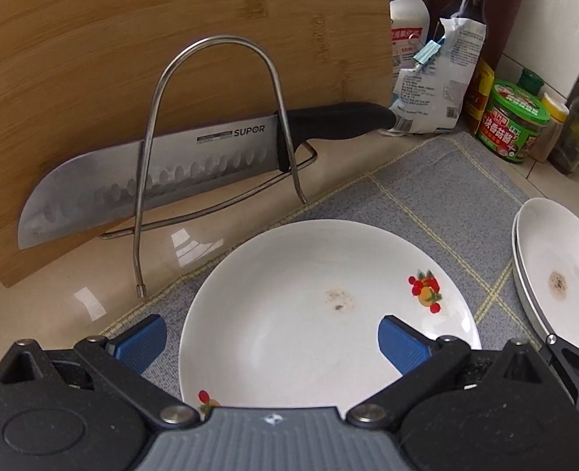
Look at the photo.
<question>Based on this photo, what's the distance between the surface at (0,227) and the surface at (192,291) (centimetres)?</question>
<answer>12.9 cm</answer>
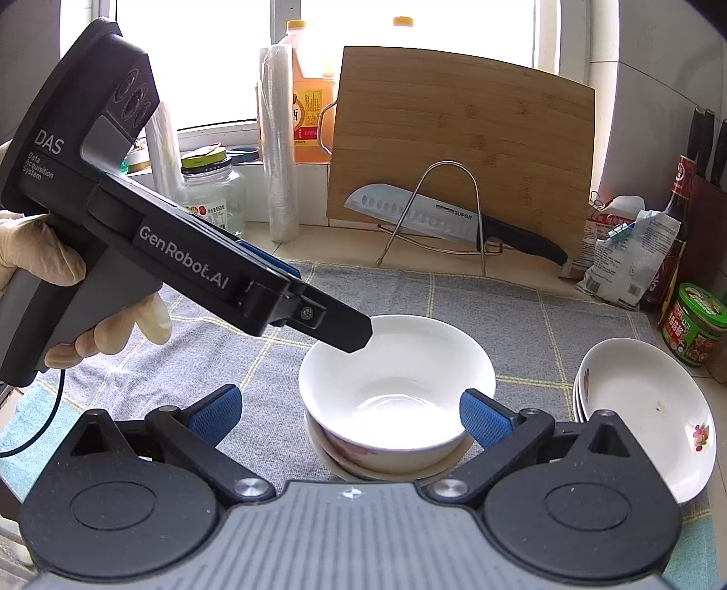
<question>Based on this photo, what's the distance between the surface at (258,215) and the surface at (142,344) (centimetres)?</question>
<answer>32.0 cm</answer>
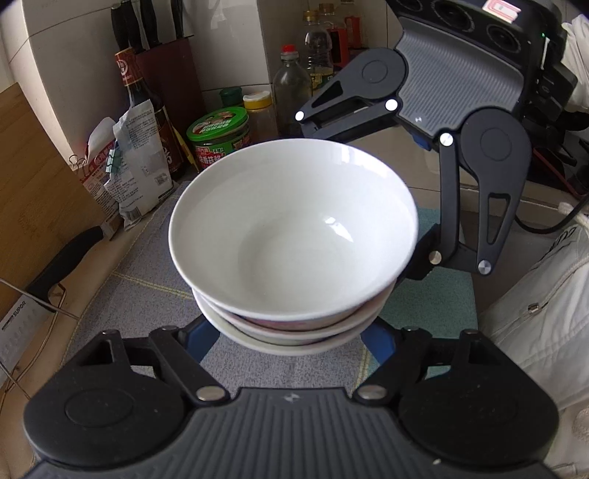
<question>Based on this photo, what's the distance between the surface at (175,308) and the surface at (451,282) (centimetres)?</question>
<answer>28.7 cm</answer>
